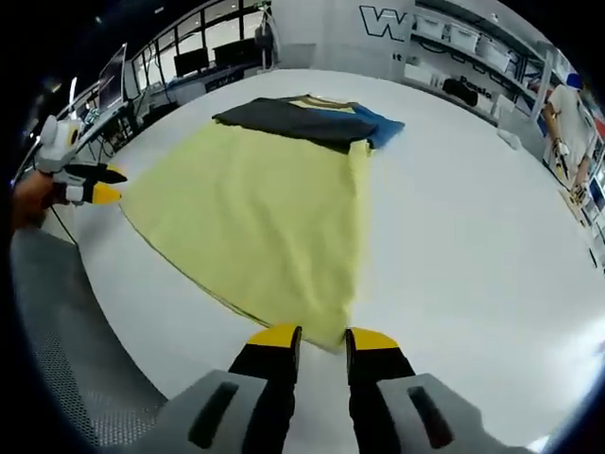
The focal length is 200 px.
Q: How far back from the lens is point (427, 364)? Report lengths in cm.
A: About 10.0 cm.
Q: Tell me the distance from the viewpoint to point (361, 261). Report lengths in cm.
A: Roughly 14.6 cm from the viewpoint.
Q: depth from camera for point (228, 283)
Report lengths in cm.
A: Approximately 13.4 cm.
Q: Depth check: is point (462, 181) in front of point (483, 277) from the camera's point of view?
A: No.
